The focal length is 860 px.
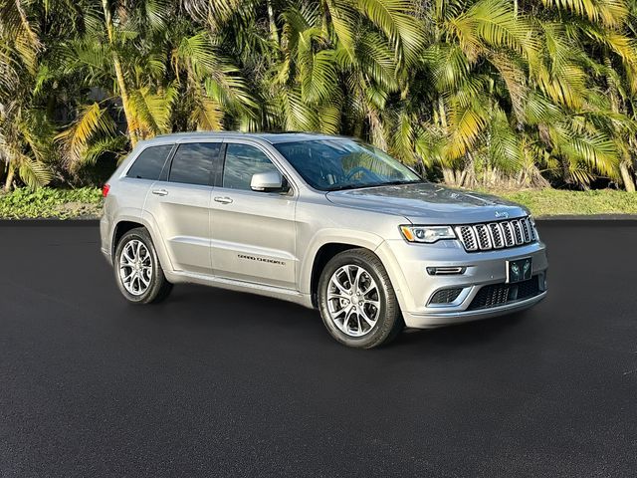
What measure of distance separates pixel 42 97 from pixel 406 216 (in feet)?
48.3

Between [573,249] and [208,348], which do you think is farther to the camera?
[573,249]

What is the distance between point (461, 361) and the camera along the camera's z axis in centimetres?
634

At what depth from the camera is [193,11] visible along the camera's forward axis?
17094mm

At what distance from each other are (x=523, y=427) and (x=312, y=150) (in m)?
3.67

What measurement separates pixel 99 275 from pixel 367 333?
471 cm

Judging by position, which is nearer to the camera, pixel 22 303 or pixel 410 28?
pixel 22 303

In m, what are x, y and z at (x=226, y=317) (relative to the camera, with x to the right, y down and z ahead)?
(-0.86, 0.73, 8.00)

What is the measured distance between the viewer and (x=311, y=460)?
4430 mm

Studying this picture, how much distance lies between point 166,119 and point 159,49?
1.60m

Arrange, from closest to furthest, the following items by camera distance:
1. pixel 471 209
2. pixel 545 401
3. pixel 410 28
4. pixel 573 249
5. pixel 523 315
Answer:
1. pixel 545 401
2. pixel 471 209
3. pixel 523 315
4. pixel 573 249
5. pixel 410 28

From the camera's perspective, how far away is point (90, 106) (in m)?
18.6

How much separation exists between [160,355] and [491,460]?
3.09 metres

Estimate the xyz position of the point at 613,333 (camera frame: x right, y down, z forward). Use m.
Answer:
(2.48, 0.79, 7.21)

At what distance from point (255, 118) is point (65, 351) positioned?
1118 centimetres

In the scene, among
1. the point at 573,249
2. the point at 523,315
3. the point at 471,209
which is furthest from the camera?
the point at 573,249

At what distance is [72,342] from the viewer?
278 inches

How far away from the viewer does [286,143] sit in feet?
25.5

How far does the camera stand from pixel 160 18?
17.7 m

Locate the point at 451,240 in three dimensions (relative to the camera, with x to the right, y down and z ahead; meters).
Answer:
(0.99, 0.01, 6.41)

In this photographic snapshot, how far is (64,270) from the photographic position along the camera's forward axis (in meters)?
10.6

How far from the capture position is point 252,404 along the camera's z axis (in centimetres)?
537

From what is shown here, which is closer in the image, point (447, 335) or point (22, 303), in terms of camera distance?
point (447, 335)
